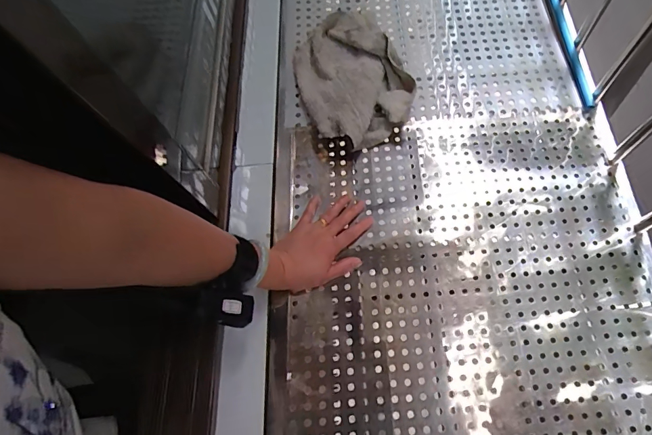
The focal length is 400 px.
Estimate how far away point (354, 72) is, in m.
0.654
